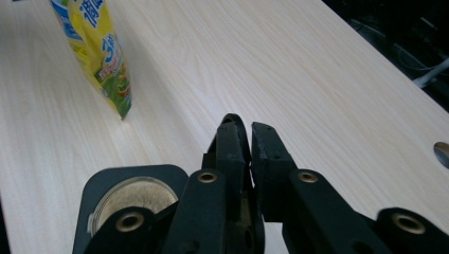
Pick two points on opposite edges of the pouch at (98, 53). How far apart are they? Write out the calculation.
Real span ≈ 3.9 cm
Edge pixels: (79, 62), (119, 44)
Apparent span = √((119 − 79)² + (62 − 44)²) = 44 px
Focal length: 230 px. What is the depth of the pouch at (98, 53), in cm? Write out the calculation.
Distance from the camera = focal length × real span / apparent span = 230 × 3.9 / 44 = 20.4 cm
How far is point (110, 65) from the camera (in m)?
0.219
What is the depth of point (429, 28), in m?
1.480
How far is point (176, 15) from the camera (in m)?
0.388
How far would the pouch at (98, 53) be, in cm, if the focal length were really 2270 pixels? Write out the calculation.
Distance from the camera = focal length × real span / apparent span = 2270 × 3.9 / 44 = 201.2 cm
